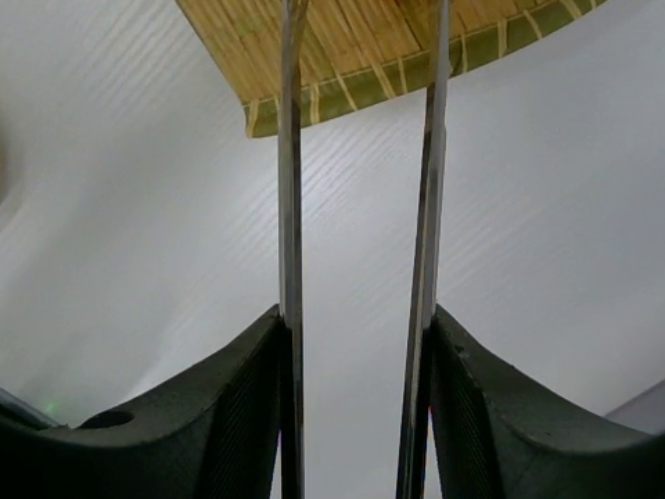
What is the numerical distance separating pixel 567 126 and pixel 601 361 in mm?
157

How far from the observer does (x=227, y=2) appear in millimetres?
226

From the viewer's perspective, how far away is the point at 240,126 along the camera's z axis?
0.901 ft

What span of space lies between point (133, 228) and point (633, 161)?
270 mm

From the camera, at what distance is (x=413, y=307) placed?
316 millimetres

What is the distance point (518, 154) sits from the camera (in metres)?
0.272

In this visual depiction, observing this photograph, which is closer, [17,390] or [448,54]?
[448,54]

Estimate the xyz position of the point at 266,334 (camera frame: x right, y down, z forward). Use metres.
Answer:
(-0.014, 0.018, 0.119)

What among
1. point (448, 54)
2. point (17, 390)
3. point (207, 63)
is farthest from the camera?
point (17, 390)

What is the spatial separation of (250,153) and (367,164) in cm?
6.1

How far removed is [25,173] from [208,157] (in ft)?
0.325

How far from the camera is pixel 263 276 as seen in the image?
0.316m

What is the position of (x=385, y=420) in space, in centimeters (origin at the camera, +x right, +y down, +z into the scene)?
(3.6, 11.5, 36.4)

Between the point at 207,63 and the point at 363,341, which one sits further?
the point at 363,341

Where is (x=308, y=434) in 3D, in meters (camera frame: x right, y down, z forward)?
(-0.016, 0.127, 0.375)

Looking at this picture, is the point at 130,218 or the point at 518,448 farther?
the point at 130,218

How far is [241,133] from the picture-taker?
0.276 metres

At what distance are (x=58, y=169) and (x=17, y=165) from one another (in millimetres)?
22

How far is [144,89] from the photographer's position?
26.9 centimetres

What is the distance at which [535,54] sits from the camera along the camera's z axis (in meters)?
0.249

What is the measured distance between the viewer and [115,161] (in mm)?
288

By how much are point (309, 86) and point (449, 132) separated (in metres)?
0.077

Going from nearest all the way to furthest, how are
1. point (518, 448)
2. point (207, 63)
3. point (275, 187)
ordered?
1. point (518, 448)
2. point (207, 63)
3. point (275, 187)
